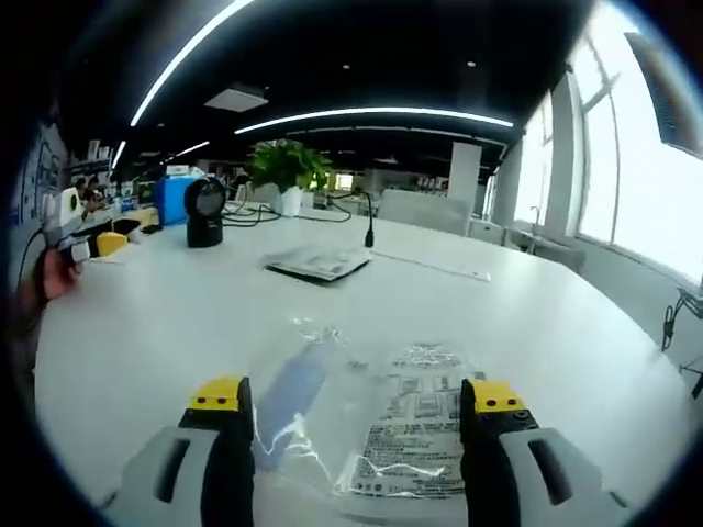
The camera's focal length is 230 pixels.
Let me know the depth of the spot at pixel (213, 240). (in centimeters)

38.5 cm

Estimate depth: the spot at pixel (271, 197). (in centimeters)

88.8 cm

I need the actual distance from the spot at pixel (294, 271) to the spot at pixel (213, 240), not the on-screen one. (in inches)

9.0 in

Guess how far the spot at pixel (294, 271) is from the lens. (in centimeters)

30.0 cm

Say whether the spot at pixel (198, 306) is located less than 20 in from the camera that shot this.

yes

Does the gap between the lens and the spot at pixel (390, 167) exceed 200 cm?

yes

